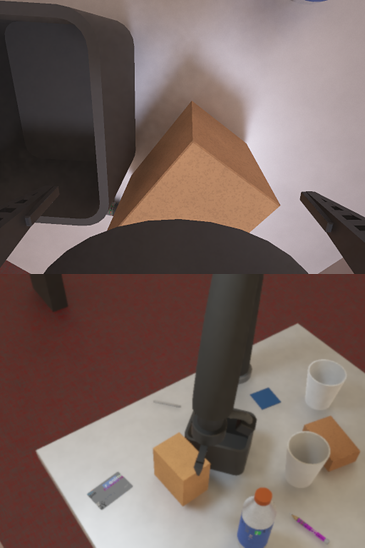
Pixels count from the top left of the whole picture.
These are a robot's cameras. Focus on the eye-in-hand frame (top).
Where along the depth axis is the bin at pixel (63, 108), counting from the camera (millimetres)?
230 mm
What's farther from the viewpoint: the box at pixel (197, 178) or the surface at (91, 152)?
the surface at (91, 152)
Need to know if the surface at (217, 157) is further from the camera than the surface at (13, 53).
no
